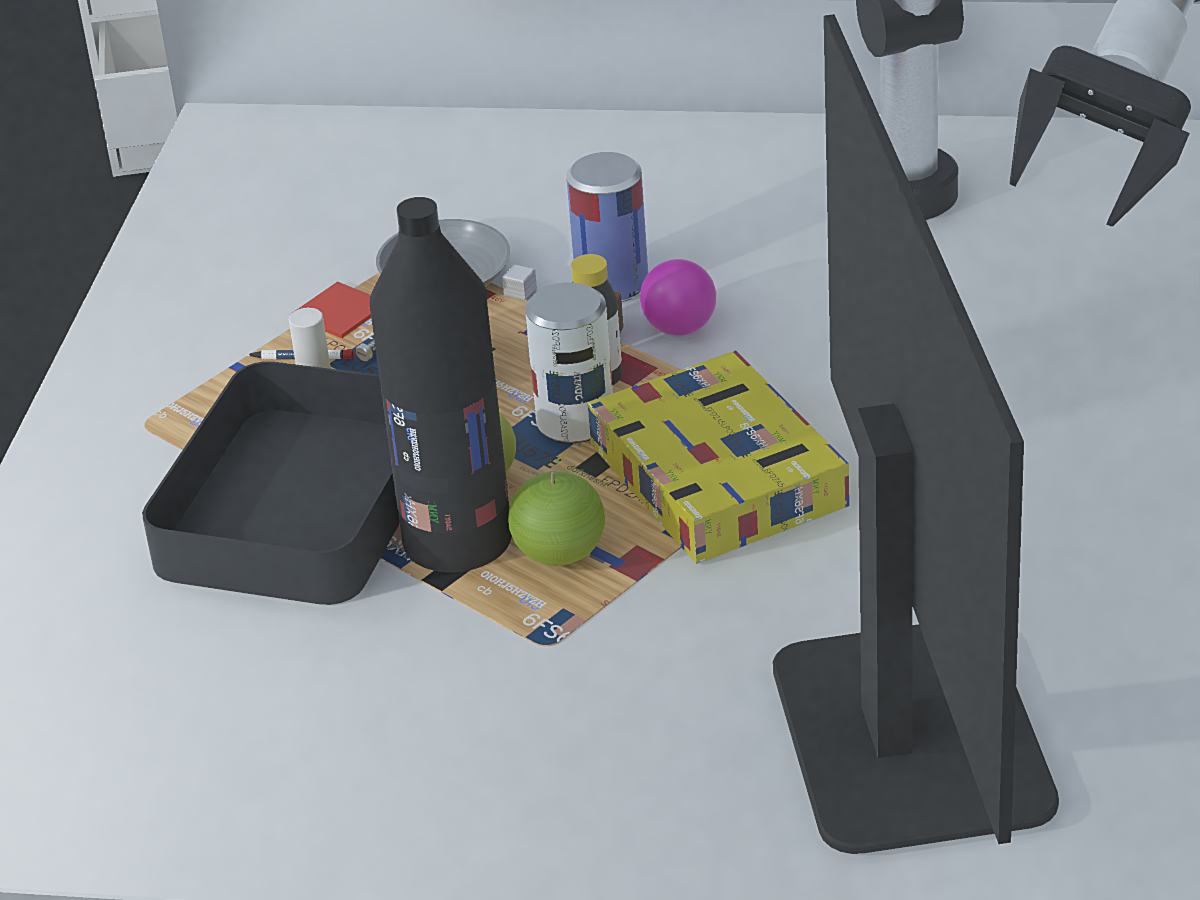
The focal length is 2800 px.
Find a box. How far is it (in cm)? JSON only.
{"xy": [718, 456], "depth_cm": 222.8}
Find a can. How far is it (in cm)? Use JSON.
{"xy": [610, 217], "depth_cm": 243.5}
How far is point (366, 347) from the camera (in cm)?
243.6
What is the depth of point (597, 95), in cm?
275.7
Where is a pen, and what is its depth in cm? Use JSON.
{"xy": [290, 354], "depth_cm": 244.8}
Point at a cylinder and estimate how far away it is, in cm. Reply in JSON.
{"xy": [309, 338], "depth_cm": 238.5}
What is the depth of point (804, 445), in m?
2.23
